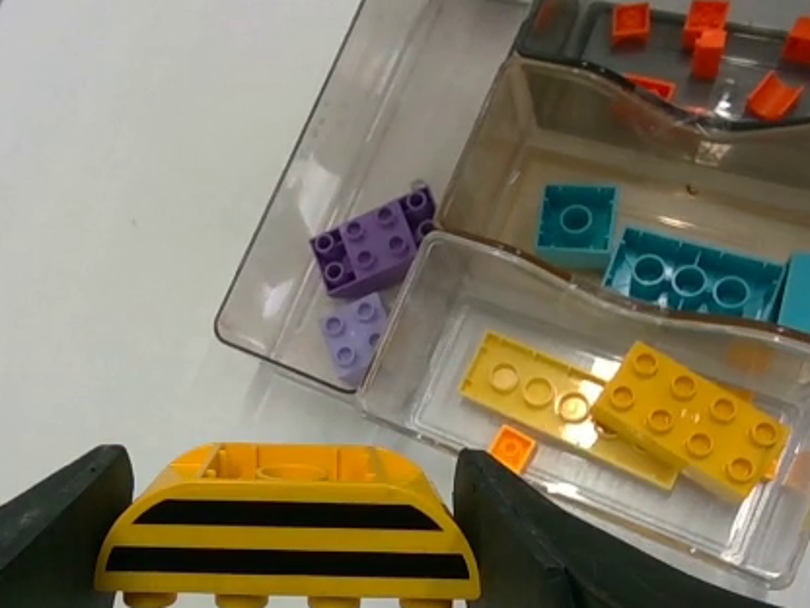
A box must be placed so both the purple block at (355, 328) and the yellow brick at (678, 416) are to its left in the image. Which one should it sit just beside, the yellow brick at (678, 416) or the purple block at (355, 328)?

The yellow brick.

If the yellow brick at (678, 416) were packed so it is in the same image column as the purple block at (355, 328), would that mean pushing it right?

No.

